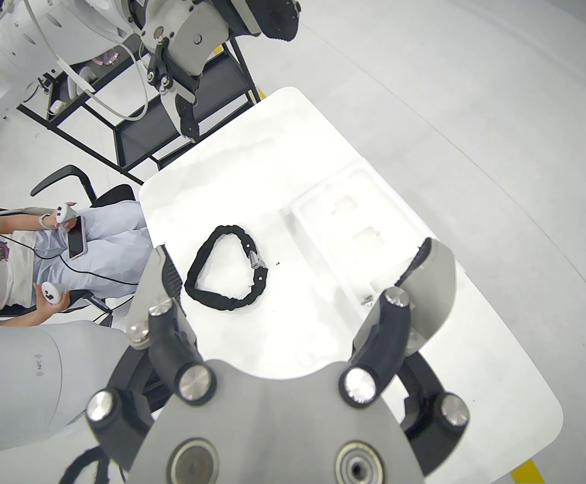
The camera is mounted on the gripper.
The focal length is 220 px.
Camera distance of the key seen at (367, 299)?
41.1 cm
How far into the scene is the black rack seen at (213, 87), counting from the camera?
104.5 cm
How much distance separates the camera from point (420, 56)?
132.5 cm
